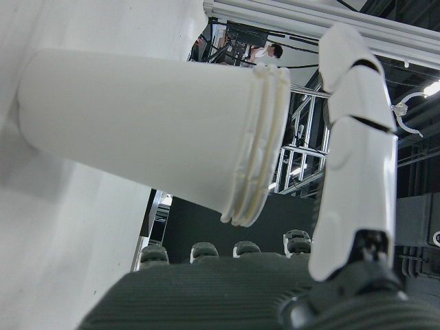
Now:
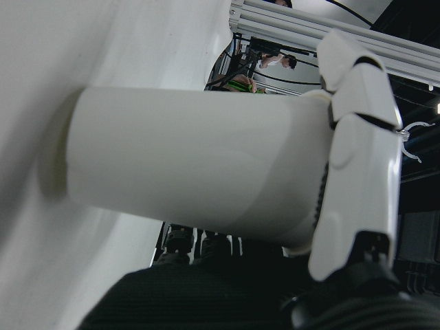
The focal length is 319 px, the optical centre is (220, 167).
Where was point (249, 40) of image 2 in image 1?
[225, 24]
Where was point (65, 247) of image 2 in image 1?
[22, 211]
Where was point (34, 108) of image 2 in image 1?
out of view
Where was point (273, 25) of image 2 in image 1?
[249, 9]
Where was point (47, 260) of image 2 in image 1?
[0, 219]
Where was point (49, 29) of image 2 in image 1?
out of view
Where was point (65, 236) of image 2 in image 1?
[21, 199]
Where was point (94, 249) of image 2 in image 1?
[60, 220]
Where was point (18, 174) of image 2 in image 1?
out of view
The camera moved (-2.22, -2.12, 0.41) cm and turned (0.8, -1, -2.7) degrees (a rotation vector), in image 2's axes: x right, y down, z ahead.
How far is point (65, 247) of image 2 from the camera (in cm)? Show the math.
Match in image 1: (22, 211)
Lens distortion: small
Without the rotation = (22, 211) rotated by (-0.8, 1, 2.7) degrees = (27, 206)
Disparity in y = 206 − 247 = -41 px
Pixels from centre = 206 − 167 = 39 px
Depth = (focal length × move down − pixels from centre × move ahead) / disparity = (319 × (-2.12) − 39 × 0.41) / (-41) = (-676.28 − 15.99) / (-41) = -692.27 / (-41) = 16.9 cm
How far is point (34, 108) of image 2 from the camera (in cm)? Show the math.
Match in image 1: out of view, so can't triangulate
Depth ≈ 10.9 cm
